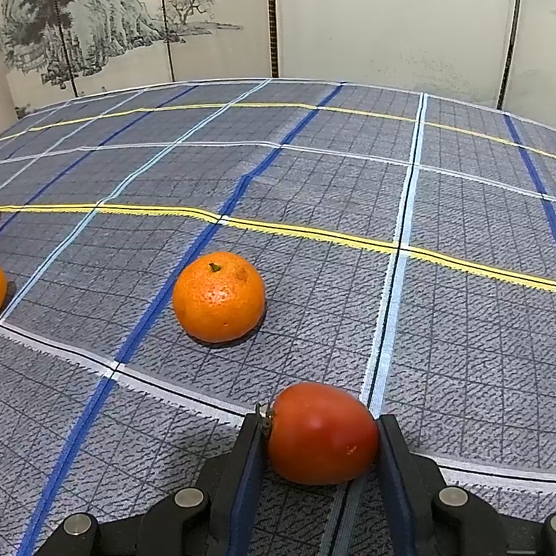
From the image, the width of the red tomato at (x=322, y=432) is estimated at three centimetres.
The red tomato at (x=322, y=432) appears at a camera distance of ten centimetres.
